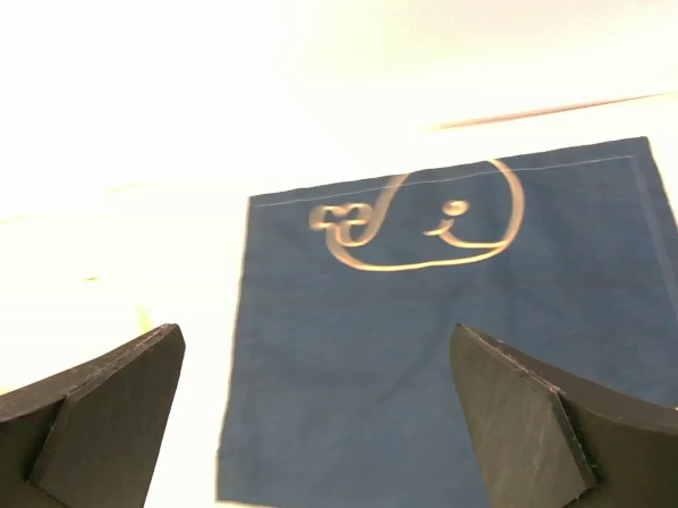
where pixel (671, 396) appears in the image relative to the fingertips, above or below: below
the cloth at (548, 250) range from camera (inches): 17.5
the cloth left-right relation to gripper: right
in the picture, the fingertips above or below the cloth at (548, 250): below
